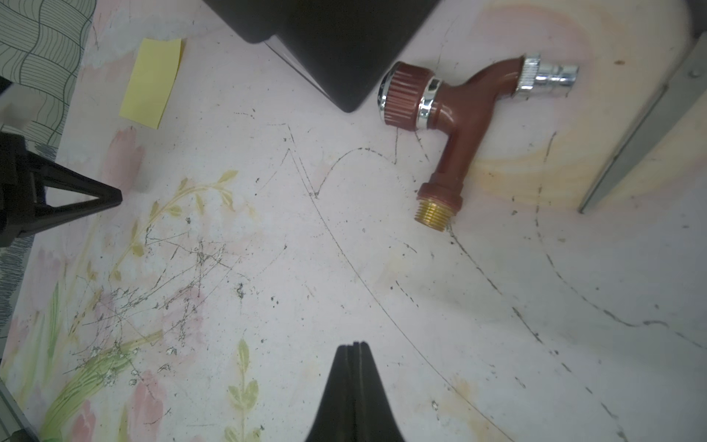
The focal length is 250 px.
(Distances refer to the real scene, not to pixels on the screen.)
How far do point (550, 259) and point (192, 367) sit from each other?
0.314m

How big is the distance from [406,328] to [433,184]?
92 millimetres

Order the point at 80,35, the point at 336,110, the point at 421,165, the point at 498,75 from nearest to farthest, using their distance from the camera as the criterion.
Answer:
the point at 498,75, the point at 421,165, the point at 336,110, the point at 80,35

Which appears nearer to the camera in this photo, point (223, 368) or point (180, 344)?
point (223, 368)

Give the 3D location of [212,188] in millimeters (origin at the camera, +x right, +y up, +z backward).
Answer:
(-152, 28, -273)

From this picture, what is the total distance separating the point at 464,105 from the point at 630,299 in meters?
0.129

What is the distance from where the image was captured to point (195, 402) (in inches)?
9.30

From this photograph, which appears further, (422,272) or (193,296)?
(193,296)

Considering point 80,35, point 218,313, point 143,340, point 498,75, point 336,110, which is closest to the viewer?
point 498,75

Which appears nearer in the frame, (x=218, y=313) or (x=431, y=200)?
(x=431, y=200)

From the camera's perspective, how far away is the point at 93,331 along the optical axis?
0.329 m

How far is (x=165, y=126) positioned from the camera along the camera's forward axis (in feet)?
1.088

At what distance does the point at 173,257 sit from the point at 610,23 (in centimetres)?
41.1

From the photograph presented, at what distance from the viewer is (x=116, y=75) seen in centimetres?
41.7

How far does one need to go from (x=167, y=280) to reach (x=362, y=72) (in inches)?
11.50

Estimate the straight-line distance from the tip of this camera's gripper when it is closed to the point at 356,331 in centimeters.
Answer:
9.3

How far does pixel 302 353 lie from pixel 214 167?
206mm

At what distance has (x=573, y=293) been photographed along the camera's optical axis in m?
0.136

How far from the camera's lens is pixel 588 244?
137mm

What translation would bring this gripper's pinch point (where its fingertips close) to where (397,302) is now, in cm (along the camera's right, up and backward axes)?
(3.3, -0.6, -7.9)

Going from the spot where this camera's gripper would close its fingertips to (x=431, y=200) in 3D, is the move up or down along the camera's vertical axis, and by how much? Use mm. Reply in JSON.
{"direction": "up", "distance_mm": 59}

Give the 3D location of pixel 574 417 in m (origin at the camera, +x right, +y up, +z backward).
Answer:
(0.117, -0.098, -0.129)

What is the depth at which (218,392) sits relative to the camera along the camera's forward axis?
0.744ft

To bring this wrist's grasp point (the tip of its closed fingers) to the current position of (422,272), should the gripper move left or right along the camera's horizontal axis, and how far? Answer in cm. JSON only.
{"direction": "right", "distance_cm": 4.9}

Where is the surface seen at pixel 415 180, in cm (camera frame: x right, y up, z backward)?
(4.8, 2.4, -18.2)

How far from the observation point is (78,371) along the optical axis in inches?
12.99

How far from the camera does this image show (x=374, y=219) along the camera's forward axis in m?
0.191
